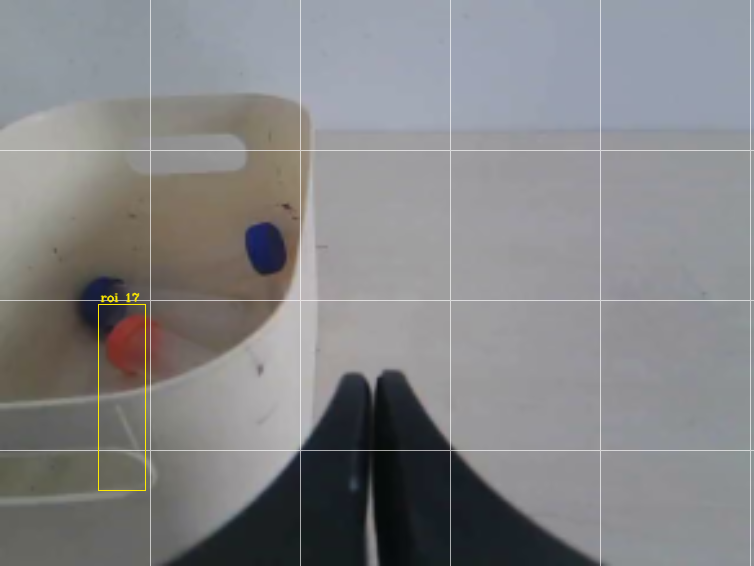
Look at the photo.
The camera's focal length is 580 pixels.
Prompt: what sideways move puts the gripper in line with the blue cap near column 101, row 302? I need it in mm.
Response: left 179 mm

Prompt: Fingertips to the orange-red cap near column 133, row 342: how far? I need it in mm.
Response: 282 mm

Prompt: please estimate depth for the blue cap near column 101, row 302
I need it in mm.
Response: 390 mm

